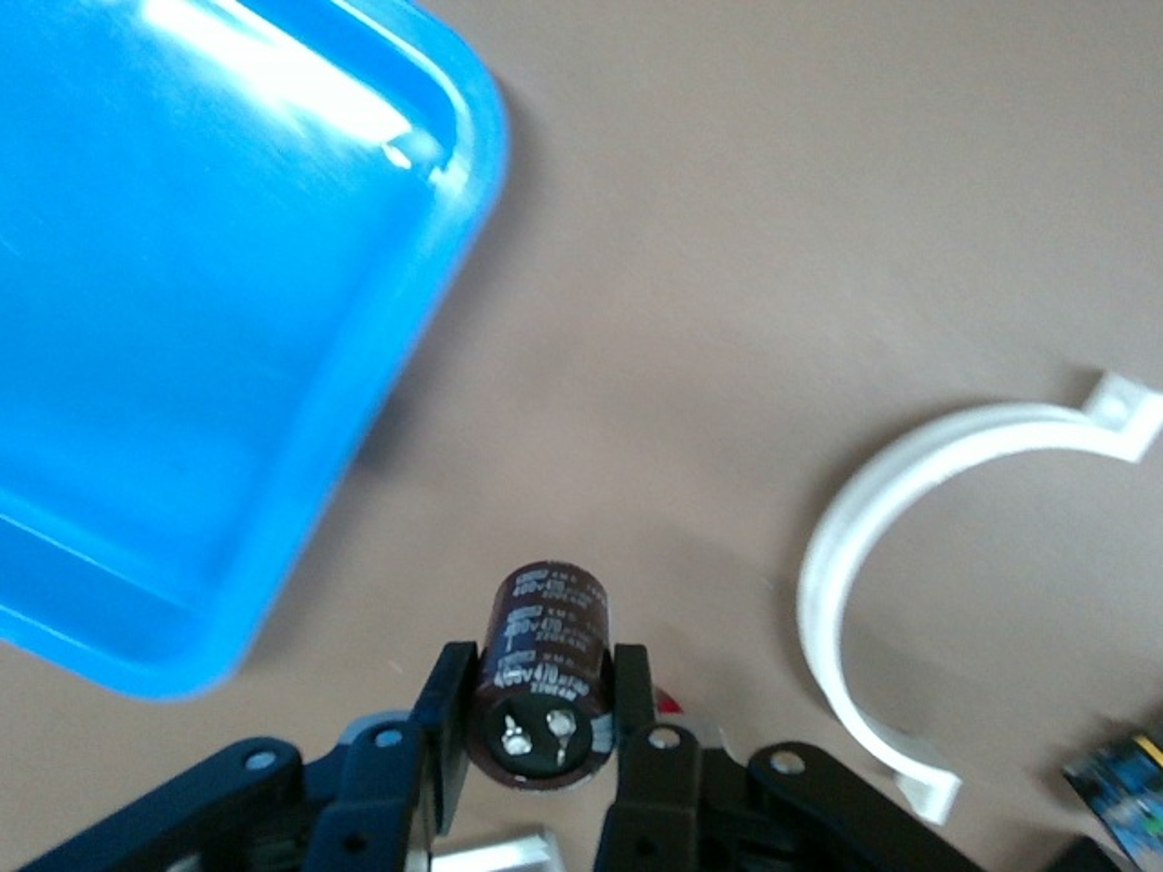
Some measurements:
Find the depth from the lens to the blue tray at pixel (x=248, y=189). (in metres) 0.245 metres
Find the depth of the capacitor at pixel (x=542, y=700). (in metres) 0.132 metres
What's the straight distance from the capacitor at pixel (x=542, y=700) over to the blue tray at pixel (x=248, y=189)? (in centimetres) 21.0 centimetres
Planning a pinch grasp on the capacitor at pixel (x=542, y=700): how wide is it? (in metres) 0.026 metres
